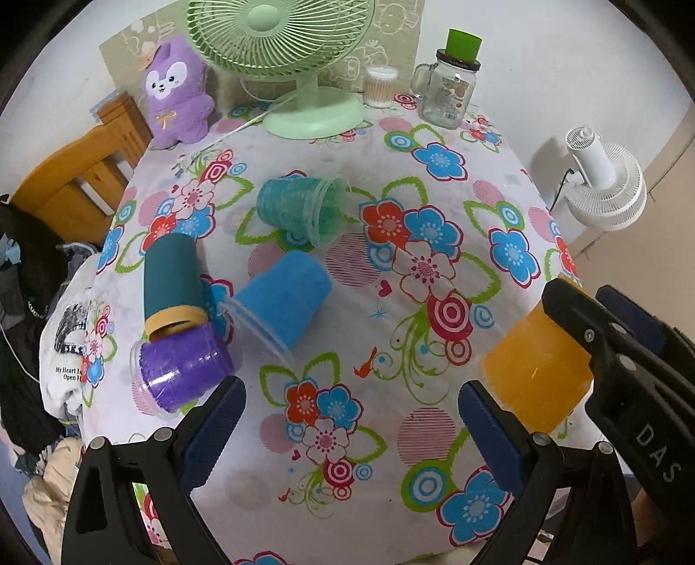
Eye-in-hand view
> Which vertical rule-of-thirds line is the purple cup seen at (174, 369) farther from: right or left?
right
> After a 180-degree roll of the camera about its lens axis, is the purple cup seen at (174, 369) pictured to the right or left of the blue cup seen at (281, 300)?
right
